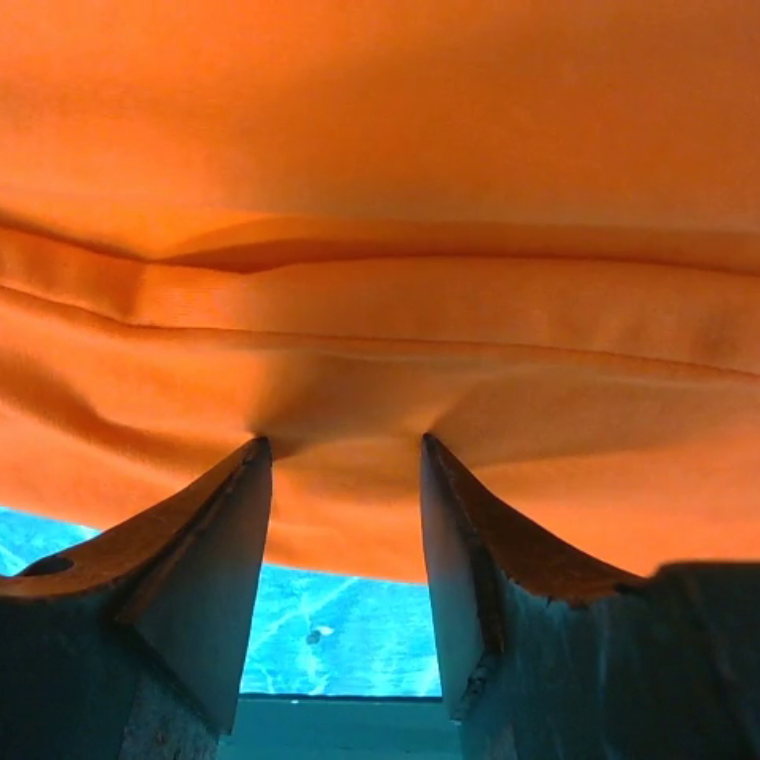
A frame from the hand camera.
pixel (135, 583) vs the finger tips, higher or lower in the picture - Lower.
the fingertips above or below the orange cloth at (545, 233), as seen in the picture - Below.
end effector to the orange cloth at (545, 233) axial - 5 millimetres.
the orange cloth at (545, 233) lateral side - Right.
